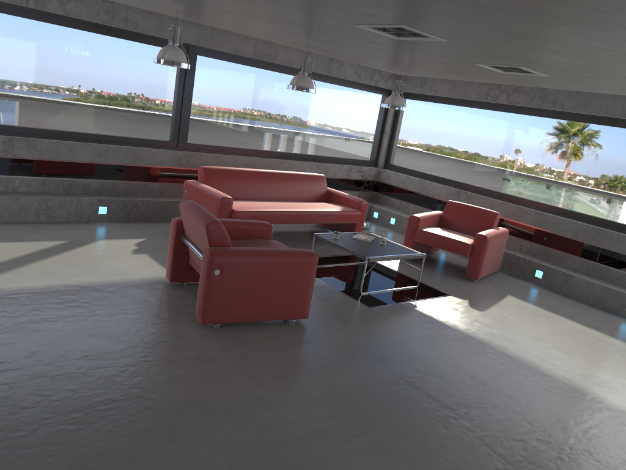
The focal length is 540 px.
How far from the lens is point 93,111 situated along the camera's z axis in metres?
7.12

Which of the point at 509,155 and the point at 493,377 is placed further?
the point at 509,155

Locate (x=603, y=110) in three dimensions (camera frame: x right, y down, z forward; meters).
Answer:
(3.99, -1.71, 7.44)

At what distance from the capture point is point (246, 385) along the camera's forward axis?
3.74 meters

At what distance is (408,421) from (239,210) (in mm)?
3878

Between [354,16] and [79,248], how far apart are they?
3846mm

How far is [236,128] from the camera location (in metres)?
8.54

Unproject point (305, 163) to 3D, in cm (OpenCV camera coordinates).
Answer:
(-12, -124, 943)

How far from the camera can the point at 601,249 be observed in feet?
24.6

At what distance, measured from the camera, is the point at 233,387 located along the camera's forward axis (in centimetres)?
369

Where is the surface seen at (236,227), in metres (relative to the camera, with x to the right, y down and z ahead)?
(-0.77, -0.07, 5.46)

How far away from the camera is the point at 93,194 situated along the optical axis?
285 inches

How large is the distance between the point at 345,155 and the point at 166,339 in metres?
6.62

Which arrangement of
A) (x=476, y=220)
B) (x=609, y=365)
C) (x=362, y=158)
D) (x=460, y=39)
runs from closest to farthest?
(x=460, y=39) → (x=609, y=365) → (x=476, y=220) → (x=362, y=158)

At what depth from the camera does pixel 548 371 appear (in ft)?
15.9

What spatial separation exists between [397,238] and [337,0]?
19.3ft

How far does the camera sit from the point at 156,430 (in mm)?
3096

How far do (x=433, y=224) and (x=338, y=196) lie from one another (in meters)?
1.54

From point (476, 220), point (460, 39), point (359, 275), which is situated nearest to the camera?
point (460, 39)

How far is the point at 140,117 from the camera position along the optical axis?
754cm

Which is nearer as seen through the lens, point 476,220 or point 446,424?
point 446,424

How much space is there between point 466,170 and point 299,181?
3.03 metres

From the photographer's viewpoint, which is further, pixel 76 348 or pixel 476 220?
pixel 476 220
